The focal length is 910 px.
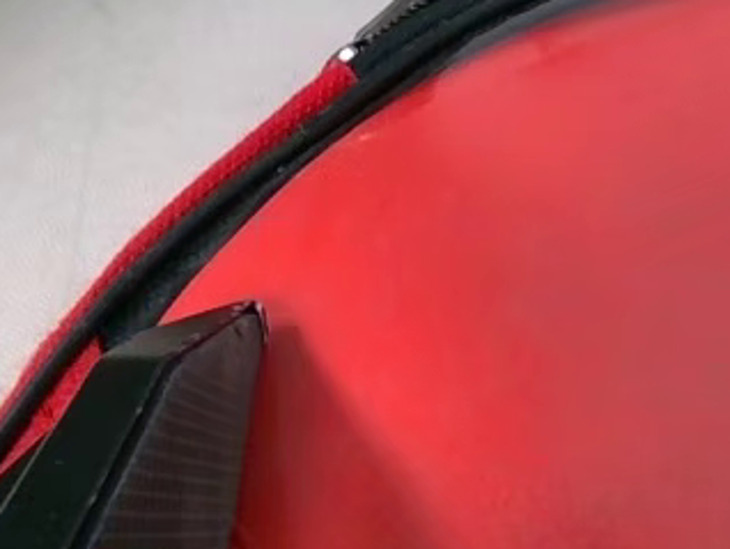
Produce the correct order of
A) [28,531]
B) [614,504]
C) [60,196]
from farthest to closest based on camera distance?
[60,196] > [614,504] > [28,531]

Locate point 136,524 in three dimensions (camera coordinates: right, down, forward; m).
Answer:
(-0.017, 0.019, 0.071)

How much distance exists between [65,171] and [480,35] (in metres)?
0.069

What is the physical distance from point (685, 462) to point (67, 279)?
90mm

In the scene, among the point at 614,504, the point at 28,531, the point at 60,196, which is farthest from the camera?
the point at 60,196

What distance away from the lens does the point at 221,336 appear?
9.2 cm

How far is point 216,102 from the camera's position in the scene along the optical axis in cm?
15.0

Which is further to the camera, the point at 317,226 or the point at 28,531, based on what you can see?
the point at 317,226

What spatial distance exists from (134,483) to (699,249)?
2.81 inches

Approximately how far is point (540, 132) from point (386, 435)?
0.045 m

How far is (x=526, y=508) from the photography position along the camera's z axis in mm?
95

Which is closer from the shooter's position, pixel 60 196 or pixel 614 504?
pixel 614 504

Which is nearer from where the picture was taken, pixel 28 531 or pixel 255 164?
pixel 28 531

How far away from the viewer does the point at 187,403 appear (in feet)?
0.267

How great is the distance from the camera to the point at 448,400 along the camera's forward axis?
102mm

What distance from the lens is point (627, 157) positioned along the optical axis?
11.4 centimetres

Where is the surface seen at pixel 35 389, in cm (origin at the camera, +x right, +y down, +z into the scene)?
(-3.7, 1.3, 10.8)

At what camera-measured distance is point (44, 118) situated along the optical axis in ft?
0.500

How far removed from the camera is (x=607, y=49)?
0.122 m

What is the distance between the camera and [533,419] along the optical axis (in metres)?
0.099

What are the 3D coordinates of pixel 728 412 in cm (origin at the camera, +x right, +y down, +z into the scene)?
(4.1, 1.6, 9.8)

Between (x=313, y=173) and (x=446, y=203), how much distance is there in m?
0.018

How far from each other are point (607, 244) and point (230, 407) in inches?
1.92
